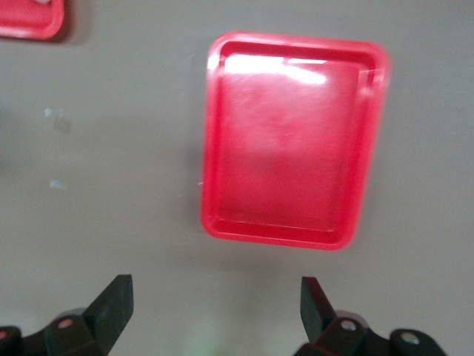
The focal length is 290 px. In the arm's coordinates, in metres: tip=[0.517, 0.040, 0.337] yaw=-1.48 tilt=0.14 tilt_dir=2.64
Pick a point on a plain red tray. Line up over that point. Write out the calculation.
Plain red tray: at (293, 103)
Going straight down, the gripper lands at: (245, 168)
Error right in the image ≈ 0.079 m
Error up in the image ≈ 0.107 m
Image right, in the arm's axes = (cos(yaw), sin(yaw)) = (cos(-1.48), sin(-1.48)) = (0.091, -0.996)
Image up, in the arm's axes = (-sin(yaw), cos(yaw)) = (0.996, 0.091)
Move = error right × image right + error up × image up = 0.079 × (0.091, -0.996) + 0.107 × (0.996, 0.091) = (0.114, -0.069) m
Goal = tip + move = (0.517, 0.040) + (0.114, -0.069) = (0.631, -0.029) m
Distance to move = √(0.114² + (-0.069)²) = 0.133 m
Lined up to begin with (within 0.02 m)? 0.133 ≥ 0.02, so no
